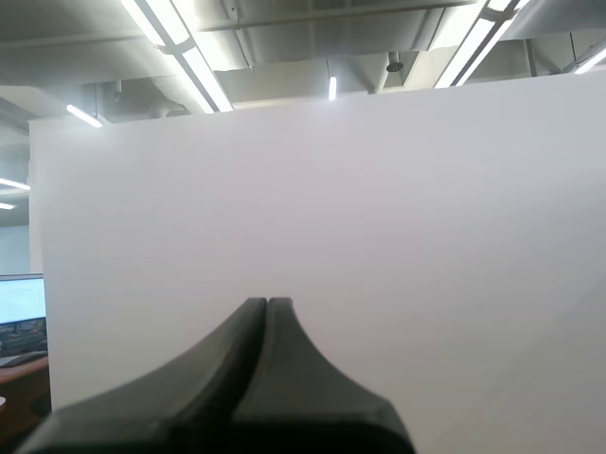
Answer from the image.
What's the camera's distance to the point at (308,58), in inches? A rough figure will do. 107
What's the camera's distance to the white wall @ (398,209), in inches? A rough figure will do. 24
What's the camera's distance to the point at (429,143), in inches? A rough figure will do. 25
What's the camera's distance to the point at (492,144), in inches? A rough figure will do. 25
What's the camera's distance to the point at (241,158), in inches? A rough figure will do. 25
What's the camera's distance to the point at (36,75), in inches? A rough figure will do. 107
